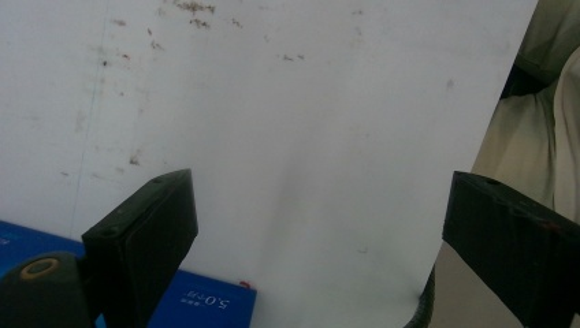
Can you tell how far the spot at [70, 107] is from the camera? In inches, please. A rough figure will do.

About 9 inches from the camera.

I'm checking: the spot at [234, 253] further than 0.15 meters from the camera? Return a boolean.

true

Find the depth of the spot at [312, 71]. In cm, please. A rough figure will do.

I'd estimate 22 centimeters.

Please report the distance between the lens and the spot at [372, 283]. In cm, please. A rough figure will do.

Its depth is about 25 centimeters.

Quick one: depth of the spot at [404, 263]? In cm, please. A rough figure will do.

Close to 24 centimeters.

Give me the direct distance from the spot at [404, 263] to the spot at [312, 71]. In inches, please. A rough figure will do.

Around 7 inches, point to point.

